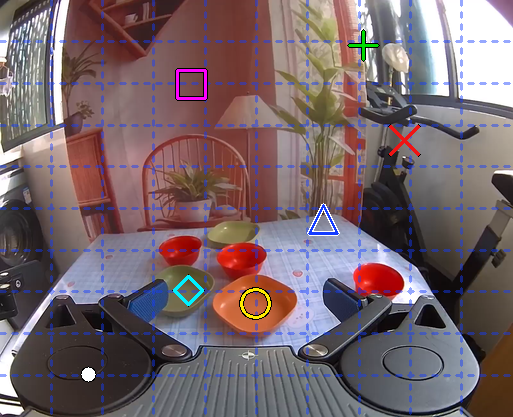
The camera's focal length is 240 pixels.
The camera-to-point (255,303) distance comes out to 47 centimetres.
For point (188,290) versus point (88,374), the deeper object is point (188,290).
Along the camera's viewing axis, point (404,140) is 105 centimetres out.
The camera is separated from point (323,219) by 82 centimetres.
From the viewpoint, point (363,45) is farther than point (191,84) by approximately 33 centimetres.
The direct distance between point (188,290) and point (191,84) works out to 67 centimetres.
